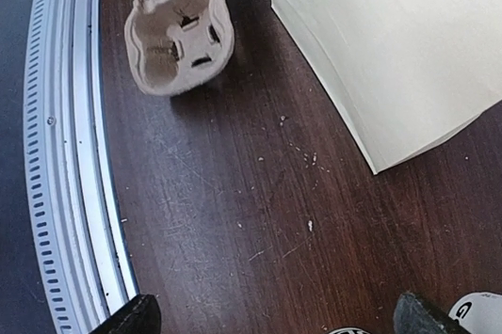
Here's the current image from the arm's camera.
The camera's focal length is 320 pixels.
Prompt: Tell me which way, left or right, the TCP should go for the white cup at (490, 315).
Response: right

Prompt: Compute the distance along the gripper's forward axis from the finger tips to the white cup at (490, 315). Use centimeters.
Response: 5.9 centimeters

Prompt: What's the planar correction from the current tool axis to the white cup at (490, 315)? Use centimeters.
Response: right by 17.5 centimeters, down by 11.6 centimeters

